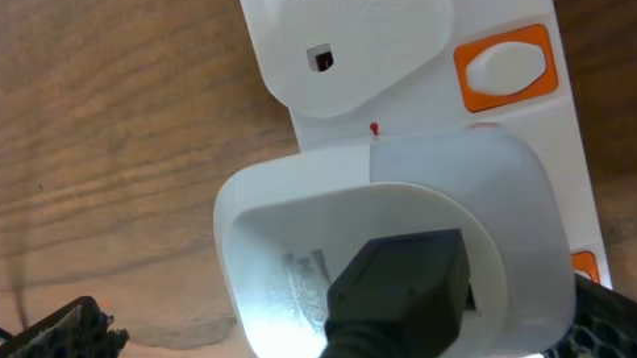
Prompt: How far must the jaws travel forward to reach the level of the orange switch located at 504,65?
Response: 2.3 cm

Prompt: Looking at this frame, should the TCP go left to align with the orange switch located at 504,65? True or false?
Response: false

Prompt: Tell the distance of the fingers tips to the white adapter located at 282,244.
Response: 2.2 cm

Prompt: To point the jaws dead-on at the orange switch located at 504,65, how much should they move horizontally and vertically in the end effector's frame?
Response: 4.5 cm right; 5.2 cm up

